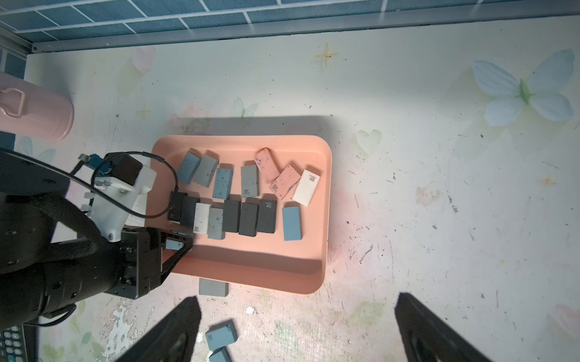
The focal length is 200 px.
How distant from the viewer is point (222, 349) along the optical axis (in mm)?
305

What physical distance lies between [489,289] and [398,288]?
104 millimetres

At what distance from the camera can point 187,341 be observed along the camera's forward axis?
0.279 ft

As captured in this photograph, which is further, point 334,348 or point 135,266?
point 334,348

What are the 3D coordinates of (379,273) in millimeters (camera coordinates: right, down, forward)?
(118, 109, 275)

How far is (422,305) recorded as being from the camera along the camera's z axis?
8.3cm

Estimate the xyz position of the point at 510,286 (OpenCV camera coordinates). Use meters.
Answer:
(0.263, 0.112, 0.245)

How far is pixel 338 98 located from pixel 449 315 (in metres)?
0.306

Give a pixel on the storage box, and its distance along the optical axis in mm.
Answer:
(257, 263), 308 mm

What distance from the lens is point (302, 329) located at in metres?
0.290

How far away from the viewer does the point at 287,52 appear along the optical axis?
1.079ft

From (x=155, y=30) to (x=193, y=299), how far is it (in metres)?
0.506

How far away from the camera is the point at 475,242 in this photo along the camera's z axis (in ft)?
0.839

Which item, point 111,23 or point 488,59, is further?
point 111,23

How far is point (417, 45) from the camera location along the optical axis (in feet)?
0.947

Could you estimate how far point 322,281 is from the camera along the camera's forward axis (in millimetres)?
256

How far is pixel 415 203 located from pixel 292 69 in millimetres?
259

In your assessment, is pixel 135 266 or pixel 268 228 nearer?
pixel 135 266
